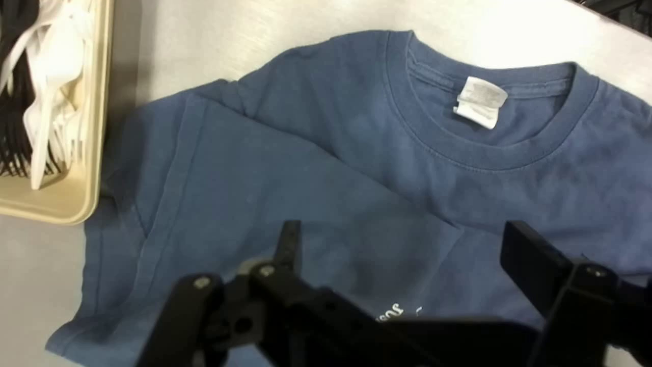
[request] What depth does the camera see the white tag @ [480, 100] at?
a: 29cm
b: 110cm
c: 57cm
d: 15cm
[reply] a: 29cm
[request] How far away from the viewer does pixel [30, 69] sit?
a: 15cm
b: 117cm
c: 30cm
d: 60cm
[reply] c: 30cm
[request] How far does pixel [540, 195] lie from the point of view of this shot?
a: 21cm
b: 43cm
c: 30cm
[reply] c: 30cm
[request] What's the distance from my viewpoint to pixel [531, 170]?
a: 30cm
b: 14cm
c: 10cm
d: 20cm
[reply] a: 30cm
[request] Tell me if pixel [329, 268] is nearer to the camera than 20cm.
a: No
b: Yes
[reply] a: No
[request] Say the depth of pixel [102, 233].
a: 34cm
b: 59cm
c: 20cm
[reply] a: 34cm
